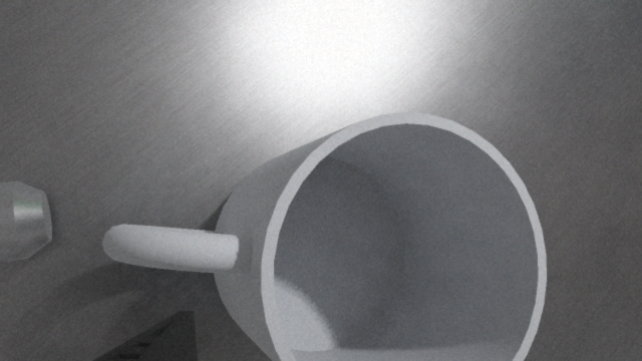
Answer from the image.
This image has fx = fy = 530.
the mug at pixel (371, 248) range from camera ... 22 cm
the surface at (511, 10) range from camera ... 26 cm
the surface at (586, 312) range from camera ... 26 cm
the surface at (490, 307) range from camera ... 17 cm
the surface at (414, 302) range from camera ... 21 cm
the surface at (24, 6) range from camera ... 19 cm
